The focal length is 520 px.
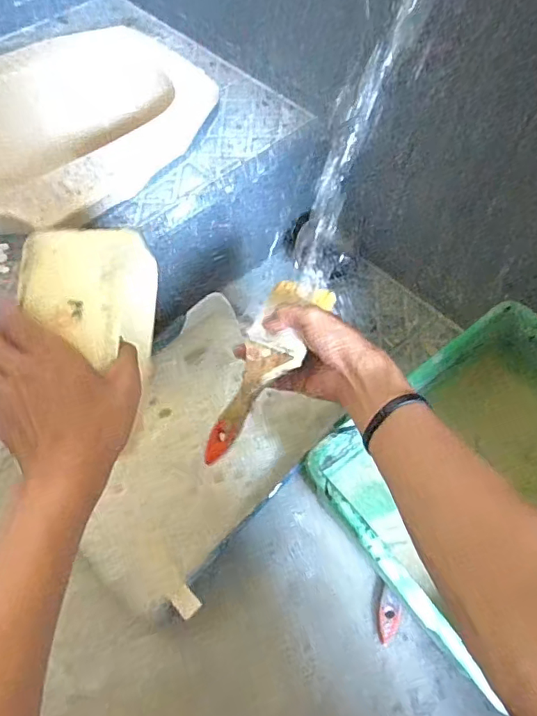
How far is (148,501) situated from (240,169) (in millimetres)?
474

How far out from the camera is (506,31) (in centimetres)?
52.7

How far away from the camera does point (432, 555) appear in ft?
1.101

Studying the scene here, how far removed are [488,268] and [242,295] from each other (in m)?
0.387

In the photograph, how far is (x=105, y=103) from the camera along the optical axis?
84.9 centimetres

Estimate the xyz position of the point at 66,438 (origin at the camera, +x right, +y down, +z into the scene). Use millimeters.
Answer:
(-134, 53, 341)

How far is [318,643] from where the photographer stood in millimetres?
604

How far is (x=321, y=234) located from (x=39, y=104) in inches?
19.34

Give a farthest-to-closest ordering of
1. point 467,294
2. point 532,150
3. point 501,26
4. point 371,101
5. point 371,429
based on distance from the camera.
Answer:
point 467,294 > point 371,101 > point 532,150 > point 501,26 > point 371,429

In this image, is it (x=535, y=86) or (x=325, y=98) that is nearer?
(x=535, y=86)

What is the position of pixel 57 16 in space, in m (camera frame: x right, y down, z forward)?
(-0.401, -0.649, 0.979)

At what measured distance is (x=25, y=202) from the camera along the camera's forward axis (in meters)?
0.647

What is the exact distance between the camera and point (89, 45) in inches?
32.51

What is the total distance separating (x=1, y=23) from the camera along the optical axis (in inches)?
36.48

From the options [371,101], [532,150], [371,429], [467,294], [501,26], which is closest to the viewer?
[371,429]

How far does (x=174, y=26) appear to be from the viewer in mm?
944

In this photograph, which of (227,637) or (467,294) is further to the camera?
(467,294)

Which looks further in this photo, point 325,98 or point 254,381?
point 325,98

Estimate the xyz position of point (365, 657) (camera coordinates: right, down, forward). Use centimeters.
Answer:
(11.2, 34.5, 59.3)

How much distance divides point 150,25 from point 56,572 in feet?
3.315

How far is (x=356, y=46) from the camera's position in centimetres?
66.0

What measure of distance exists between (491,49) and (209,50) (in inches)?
21.03

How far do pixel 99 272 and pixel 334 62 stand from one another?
504 millimetres
